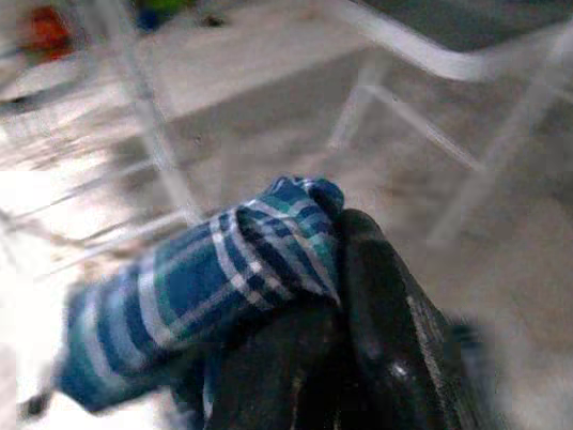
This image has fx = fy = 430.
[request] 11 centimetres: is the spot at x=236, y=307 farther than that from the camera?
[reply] No
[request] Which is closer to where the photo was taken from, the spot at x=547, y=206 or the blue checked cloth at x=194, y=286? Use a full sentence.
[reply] Checking the spot at x=547, y=206 against the blue checked cloth at x=194, y=286, the one with less depth is the blue checked cloth at x=194, y=286.
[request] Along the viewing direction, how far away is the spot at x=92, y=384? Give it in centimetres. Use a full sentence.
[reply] As far as I can tell, the spot at x=92, y=384 is 7.0 centimetres from the camera.
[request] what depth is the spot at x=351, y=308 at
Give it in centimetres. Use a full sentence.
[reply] Looking through the camera, the spot at x=351, y=308 is about 6.4 centimetres away.
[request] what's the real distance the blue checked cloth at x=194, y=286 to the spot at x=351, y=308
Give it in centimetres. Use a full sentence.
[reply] From the blue checked cloth at x=194, y=286 to the spot at x=351, y=308 it is 2.4 centimetres.
